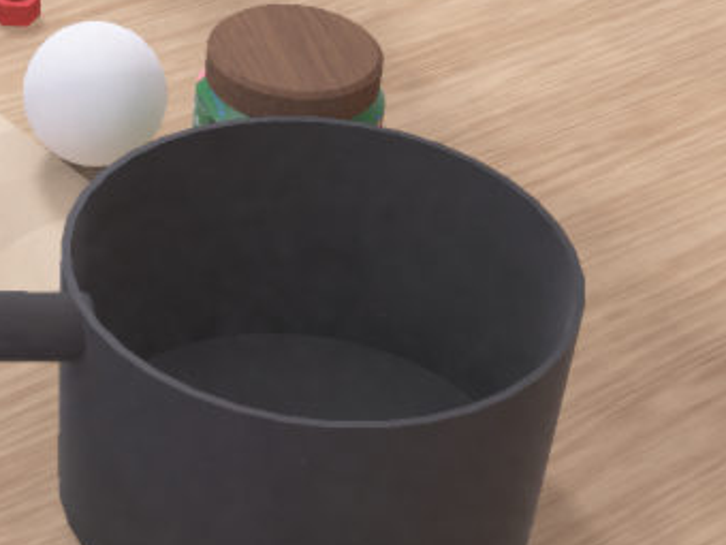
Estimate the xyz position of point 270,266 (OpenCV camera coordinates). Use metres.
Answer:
(-0.034, -0.002, 0.925)

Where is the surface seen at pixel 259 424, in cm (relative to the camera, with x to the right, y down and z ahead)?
(-3.1, 4.5, 76.0)

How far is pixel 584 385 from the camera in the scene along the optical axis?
0.94 metres

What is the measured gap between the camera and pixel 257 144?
893 mm

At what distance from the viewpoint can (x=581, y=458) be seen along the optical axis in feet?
2.98

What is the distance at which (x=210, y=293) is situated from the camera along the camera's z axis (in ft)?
3.03

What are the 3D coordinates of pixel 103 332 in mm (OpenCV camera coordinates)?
(-79, 18, 783)

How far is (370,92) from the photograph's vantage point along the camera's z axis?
35.91 inches

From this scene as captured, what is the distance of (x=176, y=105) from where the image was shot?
106.7 centimetres

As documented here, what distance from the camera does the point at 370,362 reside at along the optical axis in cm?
93.5

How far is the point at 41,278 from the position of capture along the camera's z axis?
0.96m

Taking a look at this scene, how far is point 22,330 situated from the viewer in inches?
30.82
